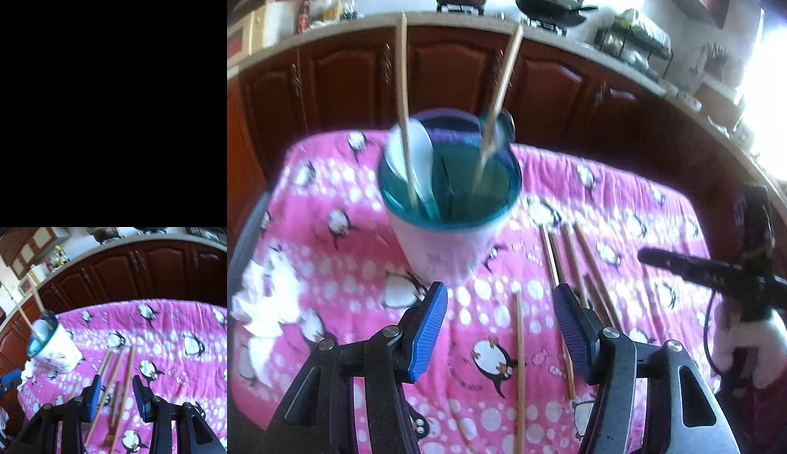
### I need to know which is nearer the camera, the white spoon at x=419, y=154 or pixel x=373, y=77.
The white spoon at x=419, y=154

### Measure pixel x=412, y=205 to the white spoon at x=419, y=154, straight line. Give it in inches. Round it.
About 2 in

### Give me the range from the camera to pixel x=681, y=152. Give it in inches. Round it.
About 31 in

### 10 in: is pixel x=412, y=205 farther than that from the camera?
No

